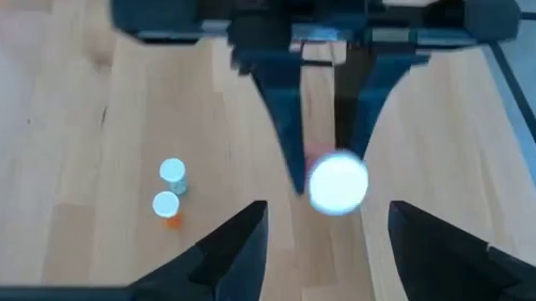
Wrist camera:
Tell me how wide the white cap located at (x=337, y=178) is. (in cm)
I'd estimate 2.6 cm.
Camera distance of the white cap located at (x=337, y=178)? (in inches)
Maybe 5.9 in.
